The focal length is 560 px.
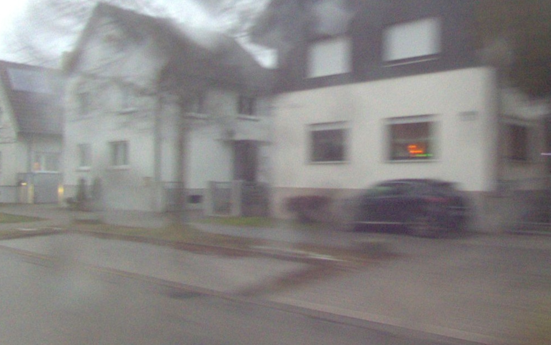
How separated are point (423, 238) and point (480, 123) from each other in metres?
3.69

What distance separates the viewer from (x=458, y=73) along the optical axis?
15134 mm

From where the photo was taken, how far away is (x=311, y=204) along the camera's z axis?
56.3 ft

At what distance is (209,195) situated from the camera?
74.3 feet

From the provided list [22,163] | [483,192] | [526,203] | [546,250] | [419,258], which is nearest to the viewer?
[419,258]

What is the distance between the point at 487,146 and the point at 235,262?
7697 millimetres

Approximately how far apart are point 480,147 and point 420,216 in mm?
2847

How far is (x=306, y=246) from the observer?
1295 cm

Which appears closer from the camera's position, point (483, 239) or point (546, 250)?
point (546, 250)

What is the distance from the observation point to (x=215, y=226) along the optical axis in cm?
1957

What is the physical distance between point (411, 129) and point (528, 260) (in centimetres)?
752

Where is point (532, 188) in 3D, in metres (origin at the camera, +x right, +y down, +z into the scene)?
(8.01, 0.49, 16.79)

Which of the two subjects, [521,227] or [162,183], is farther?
[162,183]

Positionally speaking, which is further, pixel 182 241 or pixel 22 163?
pixel 22 163

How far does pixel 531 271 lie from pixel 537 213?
8.91 metres

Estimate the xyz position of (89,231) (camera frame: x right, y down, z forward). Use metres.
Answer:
(-5.61, 1.75, 17.34)

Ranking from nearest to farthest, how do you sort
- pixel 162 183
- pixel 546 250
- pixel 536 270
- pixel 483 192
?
pixel 536 270 → pixel 546 250 → pixel 483 192 → pixel 162 183

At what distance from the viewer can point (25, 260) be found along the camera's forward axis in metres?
12.7

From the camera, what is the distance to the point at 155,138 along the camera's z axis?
25.6 metres

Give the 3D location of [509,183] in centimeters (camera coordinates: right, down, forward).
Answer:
(612, 28, 1411)

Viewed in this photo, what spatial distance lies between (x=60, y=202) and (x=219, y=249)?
2167cm

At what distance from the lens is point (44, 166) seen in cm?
3753

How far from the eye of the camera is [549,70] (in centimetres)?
1182
